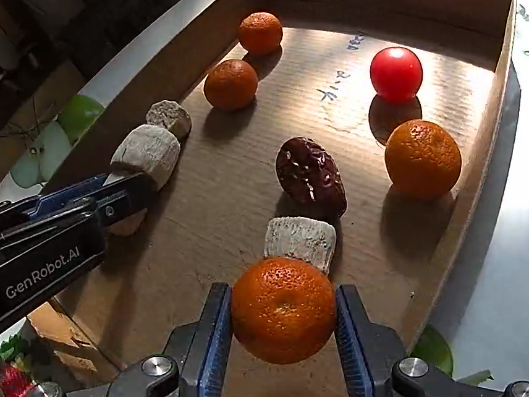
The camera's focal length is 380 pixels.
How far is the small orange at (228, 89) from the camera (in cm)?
22.7
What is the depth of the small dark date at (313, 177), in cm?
16.6
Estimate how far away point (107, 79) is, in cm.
27.0
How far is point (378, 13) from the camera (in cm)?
24.7
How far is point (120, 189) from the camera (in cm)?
17.5
